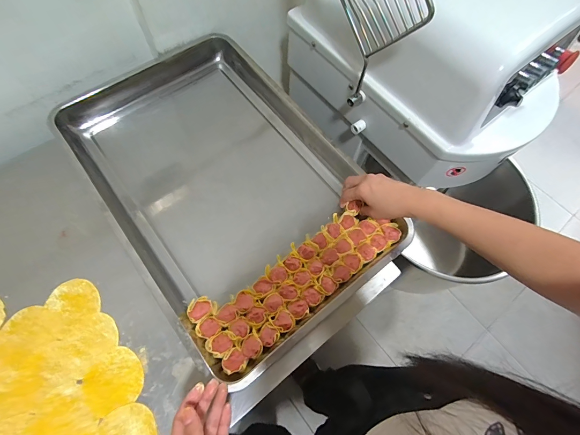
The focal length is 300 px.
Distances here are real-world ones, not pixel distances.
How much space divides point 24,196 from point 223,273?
385 mm

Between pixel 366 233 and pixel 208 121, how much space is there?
0.402 m

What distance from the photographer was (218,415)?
0.366 metres

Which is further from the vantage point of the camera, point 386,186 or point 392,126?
point 392,126

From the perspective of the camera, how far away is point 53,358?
1.438 ft

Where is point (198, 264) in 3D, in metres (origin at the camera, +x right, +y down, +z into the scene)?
(-0.155, 0.080, 0.513)

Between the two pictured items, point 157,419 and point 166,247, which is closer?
point 157,419

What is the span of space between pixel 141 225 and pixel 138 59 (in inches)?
13.89

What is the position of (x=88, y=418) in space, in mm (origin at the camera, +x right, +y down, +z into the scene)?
(-277, 277, 417)

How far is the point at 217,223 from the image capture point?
560 mm

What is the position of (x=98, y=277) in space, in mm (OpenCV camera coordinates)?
(-307, 96, 488)

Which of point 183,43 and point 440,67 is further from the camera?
point 183,43

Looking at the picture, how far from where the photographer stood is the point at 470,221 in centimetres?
37.6

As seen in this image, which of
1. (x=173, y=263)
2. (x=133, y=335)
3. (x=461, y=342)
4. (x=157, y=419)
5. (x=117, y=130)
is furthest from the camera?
(x=461, y=342)

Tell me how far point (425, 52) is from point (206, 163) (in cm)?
43.0

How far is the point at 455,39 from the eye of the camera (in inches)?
18.48

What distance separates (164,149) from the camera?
24.07 inches

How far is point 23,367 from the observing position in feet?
1.415

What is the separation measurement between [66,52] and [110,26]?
92mm

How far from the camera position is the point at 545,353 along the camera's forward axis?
44.54 inches

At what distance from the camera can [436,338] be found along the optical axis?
124.9cm

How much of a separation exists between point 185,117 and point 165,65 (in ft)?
0.447

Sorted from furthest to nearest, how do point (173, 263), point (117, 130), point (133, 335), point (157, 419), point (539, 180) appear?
1. point (539, 180)
2. point (117, 130)
3. point (173, 263)
4. point (133, 335)
5. point (157, 419)
